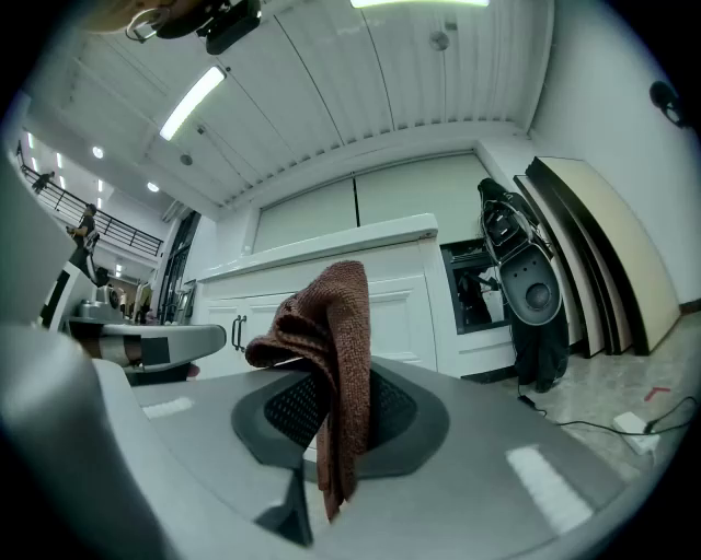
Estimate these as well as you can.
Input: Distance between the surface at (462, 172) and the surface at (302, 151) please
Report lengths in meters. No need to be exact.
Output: 2.2
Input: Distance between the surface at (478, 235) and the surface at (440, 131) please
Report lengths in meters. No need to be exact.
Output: 1.4
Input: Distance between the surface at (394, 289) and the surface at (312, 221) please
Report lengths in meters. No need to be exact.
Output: 2.0
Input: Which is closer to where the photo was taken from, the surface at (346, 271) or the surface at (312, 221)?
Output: surface at (346, 271)
